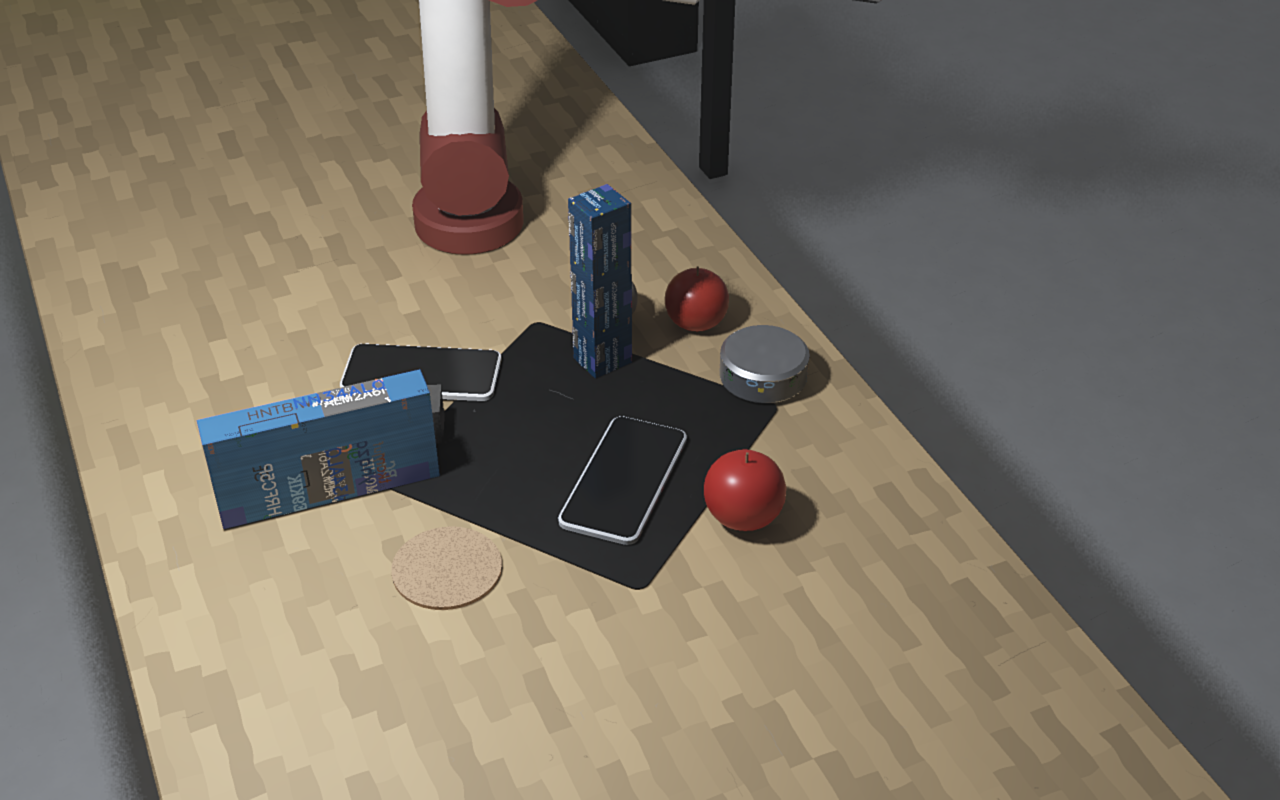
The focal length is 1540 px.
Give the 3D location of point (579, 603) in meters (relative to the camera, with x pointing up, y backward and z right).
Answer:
(-0.168, -1.274, -0.050)

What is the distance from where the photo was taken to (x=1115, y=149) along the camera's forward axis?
9.947 feet

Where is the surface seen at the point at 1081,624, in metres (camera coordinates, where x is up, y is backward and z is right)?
(-0.306, -2.096, 0.601)

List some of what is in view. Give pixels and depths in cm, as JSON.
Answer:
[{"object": "phone", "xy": [435, 365], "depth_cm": 149.3}]

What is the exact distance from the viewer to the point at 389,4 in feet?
6.900

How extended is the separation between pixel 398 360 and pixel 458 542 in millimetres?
253

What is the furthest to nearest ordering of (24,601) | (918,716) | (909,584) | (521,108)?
1. (24,601)
2. (521,108)
3. (909,584)
4. (918,716)

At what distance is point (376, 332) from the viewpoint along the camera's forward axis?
1.550m

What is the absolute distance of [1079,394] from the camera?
2.465m

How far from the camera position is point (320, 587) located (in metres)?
1.287

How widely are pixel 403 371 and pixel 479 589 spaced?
29.3 cm

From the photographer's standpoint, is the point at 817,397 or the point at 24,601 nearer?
the point at 817,397

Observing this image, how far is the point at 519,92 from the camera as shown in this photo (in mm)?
1919

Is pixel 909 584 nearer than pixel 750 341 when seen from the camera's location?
Yes

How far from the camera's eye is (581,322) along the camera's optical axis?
1468mm

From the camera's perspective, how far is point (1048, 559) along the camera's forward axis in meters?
2.189

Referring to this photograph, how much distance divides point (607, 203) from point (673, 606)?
0.370 m

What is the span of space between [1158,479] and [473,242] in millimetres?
1206
